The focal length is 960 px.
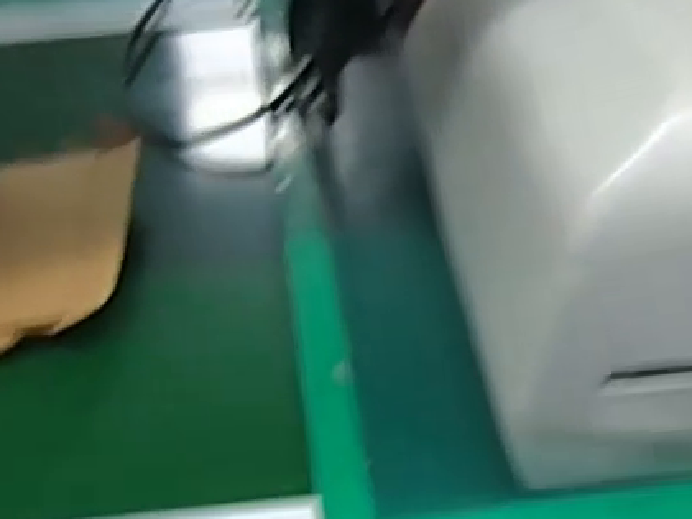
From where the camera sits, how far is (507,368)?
1.203ft

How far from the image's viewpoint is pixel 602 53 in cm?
33.0

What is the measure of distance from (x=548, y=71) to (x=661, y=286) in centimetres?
8.3

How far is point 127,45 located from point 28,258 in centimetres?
21.3

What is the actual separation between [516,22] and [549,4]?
0.013 meters

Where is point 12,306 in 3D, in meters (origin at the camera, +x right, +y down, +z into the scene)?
(-0.168, 0.024, 0.476)

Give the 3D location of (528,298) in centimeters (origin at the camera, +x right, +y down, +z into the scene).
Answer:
(6.3, 1.3, 34.0)

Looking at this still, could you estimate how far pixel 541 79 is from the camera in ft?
1.112

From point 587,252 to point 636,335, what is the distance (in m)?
0.046

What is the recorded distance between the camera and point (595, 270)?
315 millimetres

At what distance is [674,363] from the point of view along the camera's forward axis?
0.349 m

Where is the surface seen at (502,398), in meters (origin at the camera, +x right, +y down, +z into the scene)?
(0.060, 0.053, 0.374)

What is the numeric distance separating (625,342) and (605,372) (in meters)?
0.013

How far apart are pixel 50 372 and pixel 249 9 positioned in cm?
31.7

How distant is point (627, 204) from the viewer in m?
0.305

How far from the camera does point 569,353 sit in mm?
329

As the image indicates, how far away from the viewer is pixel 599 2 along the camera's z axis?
0.341 metres

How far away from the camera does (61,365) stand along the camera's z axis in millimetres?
515
